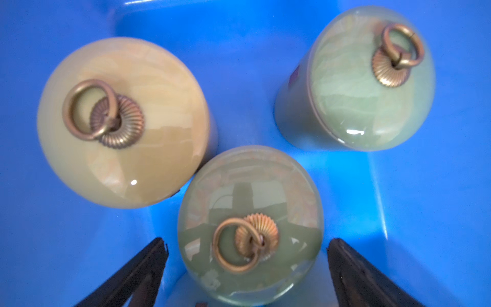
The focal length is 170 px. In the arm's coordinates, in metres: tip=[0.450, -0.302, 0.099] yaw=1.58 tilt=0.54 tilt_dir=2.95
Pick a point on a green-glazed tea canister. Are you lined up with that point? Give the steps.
Green-glazed tea canister: at (249, 225)
Where the gripper would land: (246, 247)
Offset right in the image ≈ -0.001 m
Offset up in the image ≈ 0.016 m
Image right, in the arm's axes = (cos(yaw), sin(yaw)) = (cos(1.58), sin(1.58)) = (-0.009, 1.000)
Image up, in the arm's axes = (-sin(yaw), cos(yaw)) = (-1.000, -0.009)
Move = offset right × image right + offset up × image up = -0.001 × (-0.009, 1.000) + 0.016 × (-1.000, -0.009) = (-0.016, -0.001) m
New position = tip + move = (0.450, -0.302) + (-0.016, -0.001) = (0.434, -0.303) m
Distance to move = √((-0.016)² + (-0.001)²) = 0.016 m
Lined up (within 0.02 m)? 0.016 < 0.02, so yes
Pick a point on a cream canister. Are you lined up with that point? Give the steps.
Cream canister: at (121, 122)
Where the gripper would land: (246, 247)
Offset right in the image ≈ -0.056 m
Offset up in the image ≈ 0.061 m
Image right, in the arm's axes = (cos(yaw), sin(yaw)) = (cos(1.58), sin(1.58)) = (-0.009, 1.000)
Image up, in the arm's axes = (-sin(yaw), cos(yaw)) = (-1.000, -0.009)
Move = offset right × image right + offset up × image up = -0.056 × (-0.009, 1.000) + 0.061 × (-1.000, -0.009) = (-0.060, -0.057) m
New position = tip + move = (0.450, -0.302) + (-0.060, -0.057) = (0.390, -0.359) m
Distance to move = √((-0.060)² + (-0.057)²) = 0.083 m
Lined up (within 0.02 m)? 0.083 ≥ 0.02, so no
